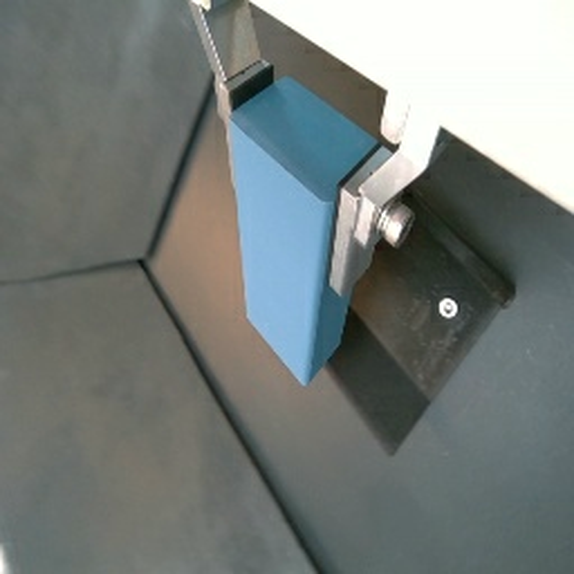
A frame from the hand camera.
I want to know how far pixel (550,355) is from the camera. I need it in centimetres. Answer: It's 20.5 centimetres away.
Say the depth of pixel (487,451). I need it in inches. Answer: Approximately 8.9 inches.
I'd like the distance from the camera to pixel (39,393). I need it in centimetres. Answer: Its depth is about 35.9 centimetres.
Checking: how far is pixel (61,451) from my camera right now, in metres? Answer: 0.334 metres from the camera.
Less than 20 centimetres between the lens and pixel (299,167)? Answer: yes
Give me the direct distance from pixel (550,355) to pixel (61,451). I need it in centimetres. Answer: Around 40.3 centimetres.
